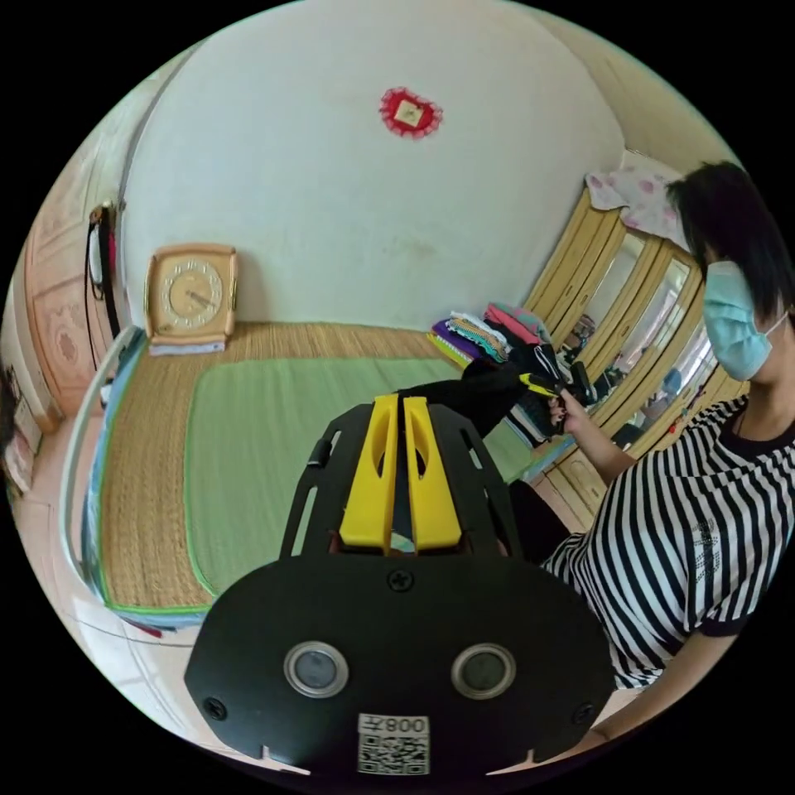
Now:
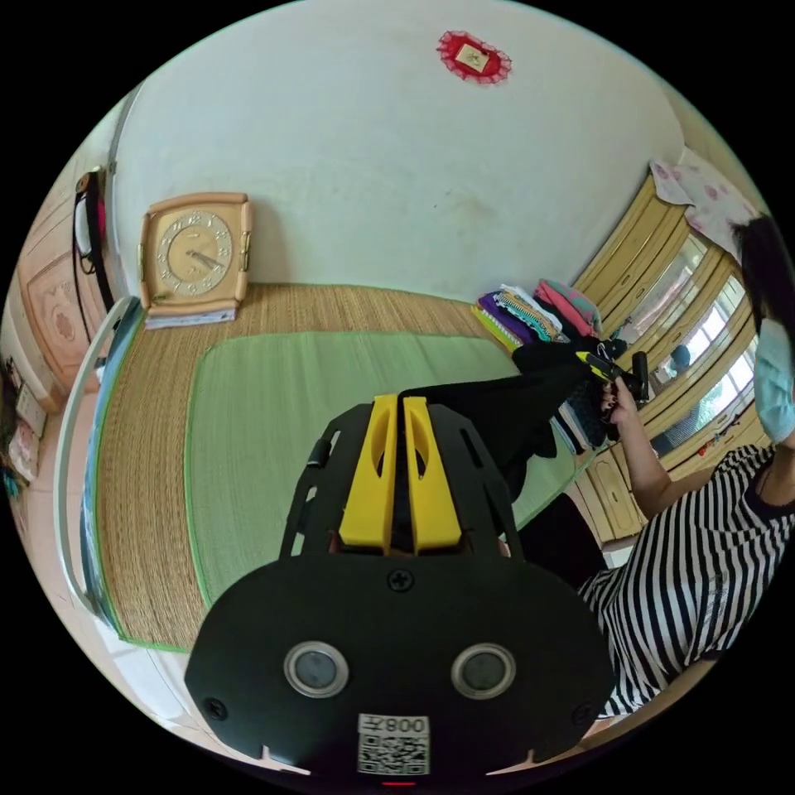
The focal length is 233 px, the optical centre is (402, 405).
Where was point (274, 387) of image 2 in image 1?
[257, 400]
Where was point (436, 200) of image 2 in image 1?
[384, 246]
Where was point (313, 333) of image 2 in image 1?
[288, 360]
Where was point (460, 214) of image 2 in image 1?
[406, 255]
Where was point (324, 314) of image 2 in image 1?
[297, 345]
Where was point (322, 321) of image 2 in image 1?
[296, 351]
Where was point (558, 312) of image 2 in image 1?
[505, 329]
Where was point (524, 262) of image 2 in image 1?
[470, 289]
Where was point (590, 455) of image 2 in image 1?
[549, 448]
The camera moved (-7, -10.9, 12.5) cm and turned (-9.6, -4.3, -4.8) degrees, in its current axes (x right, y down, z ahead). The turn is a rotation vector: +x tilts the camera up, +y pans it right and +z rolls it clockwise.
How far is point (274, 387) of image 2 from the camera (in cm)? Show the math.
In image 1: (257, 400)
Lens distortion: too large to triangulate
Depth by eye ≈ 49.4 cm
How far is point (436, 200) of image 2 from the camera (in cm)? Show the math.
In image 1: (384, 246)
Lens distortion: too large to triangulate
Depth by eye ≈ 62.0 cm
